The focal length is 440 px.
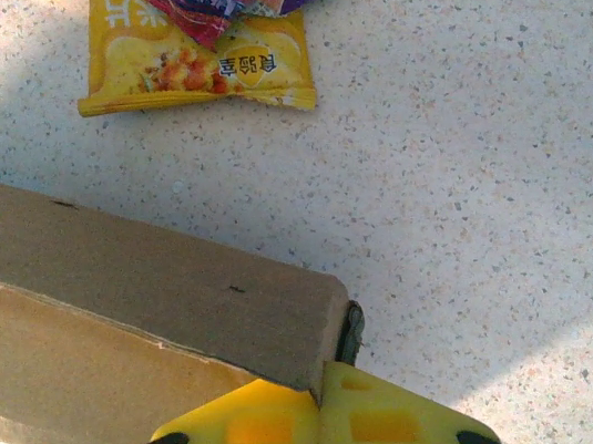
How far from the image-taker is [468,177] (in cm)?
23.8

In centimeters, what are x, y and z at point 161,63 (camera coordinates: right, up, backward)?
(-7.5, 8.9, -24.5)

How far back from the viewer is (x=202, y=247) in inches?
4.70

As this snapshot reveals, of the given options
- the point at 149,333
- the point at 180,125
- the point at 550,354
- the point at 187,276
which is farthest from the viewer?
the point at 180,125

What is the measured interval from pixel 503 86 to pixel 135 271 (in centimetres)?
22.1

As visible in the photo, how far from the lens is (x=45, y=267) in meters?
0.103

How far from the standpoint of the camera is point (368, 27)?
252 mm

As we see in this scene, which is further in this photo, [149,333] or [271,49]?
[271,49]

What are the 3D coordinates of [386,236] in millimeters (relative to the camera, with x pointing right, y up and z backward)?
(51, -8, -246)

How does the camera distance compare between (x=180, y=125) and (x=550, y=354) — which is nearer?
(x=550, y=354)

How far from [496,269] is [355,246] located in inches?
3.09

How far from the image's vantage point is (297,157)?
0.257 meters

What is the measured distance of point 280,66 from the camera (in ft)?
0.801

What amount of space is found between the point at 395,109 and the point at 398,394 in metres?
0.202

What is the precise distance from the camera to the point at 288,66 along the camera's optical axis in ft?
0.803

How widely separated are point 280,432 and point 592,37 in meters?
0.265

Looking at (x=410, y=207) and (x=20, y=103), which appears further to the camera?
(x=20, y=103)

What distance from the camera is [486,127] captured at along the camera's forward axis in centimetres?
23.8

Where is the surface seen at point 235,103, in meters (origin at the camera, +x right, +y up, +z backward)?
(-0.037, 0.072, -0.265)

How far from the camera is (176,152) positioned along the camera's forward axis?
10.68 inches

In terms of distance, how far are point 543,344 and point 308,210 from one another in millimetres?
149

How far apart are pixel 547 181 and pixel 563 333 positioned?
0.083 metres

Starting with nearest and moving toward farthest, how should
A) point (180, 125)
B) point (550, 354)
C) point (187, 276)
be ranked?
1. point (187, 276)
2. point (550, 354)
3. point (180, 125)
